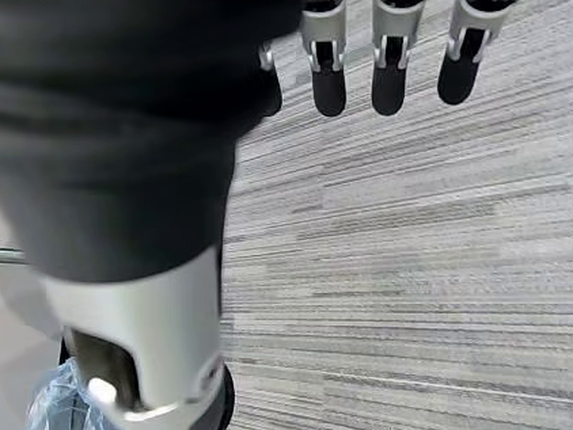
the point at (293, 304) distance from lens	33.1 in
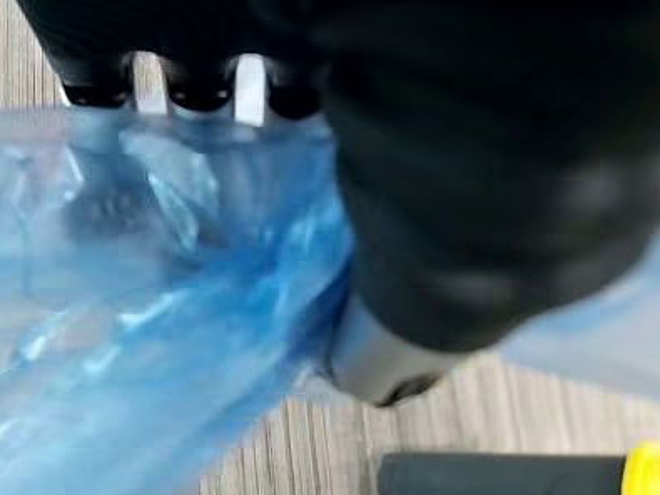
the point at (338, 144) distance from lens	2.8 in
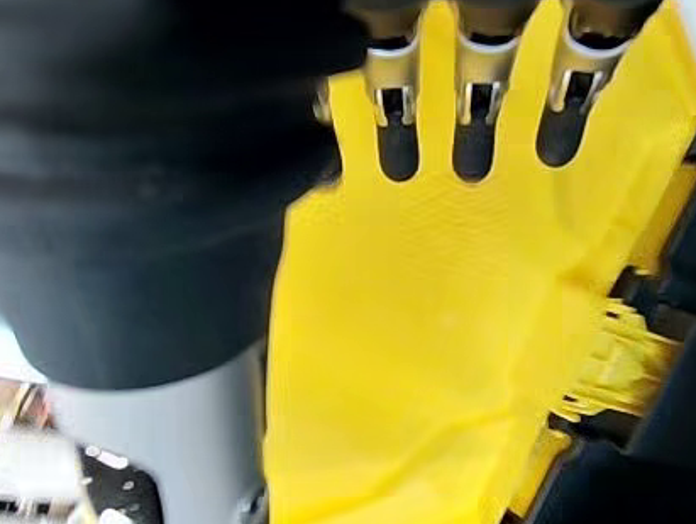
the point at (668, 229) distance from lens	13.7 in
